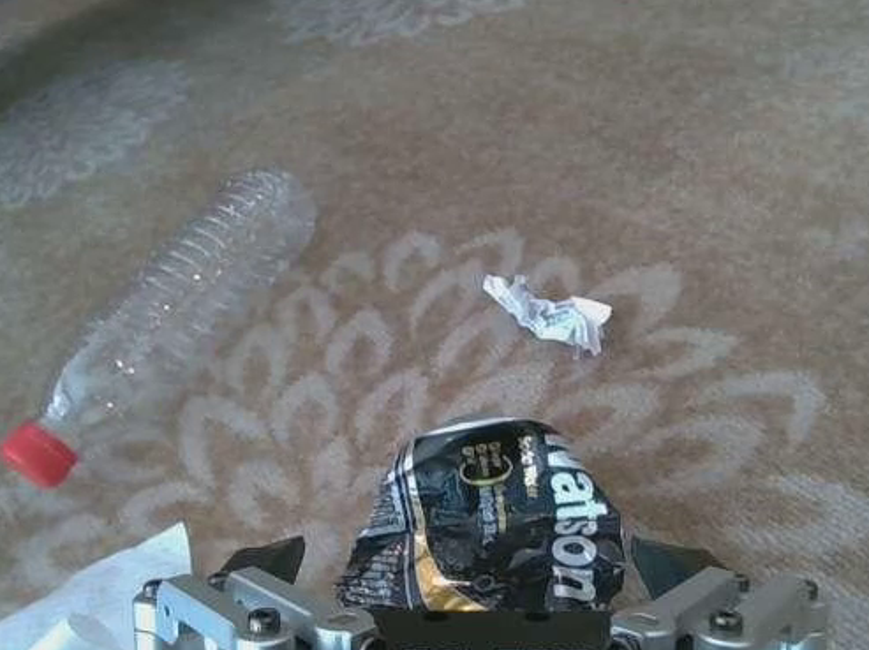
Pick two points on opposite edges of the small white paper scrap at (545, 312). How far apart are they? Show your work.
Physical span: about 6.1 cm
Opposite edges: (485, 291), (601, 331)
Apparent span = sqrt((601 - 485)^2 + (331 - 291)^2) = 123 px
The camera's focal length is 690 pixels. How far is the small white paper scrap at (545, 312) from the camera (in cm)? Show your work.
Distance = focal length * physical span / apparent span = 690 * 6.1 / 123 = 34.2 cm
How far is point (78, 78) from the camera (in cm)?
85.5
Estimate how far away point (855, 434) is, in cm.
27.4
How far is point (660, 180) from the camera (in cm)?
41.8
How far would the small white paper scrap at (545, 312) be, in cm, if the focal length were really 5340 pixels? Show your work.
Distance = focal length * physical span / apparent span = 5340 * 6.1 / 123 = 264.8 cm
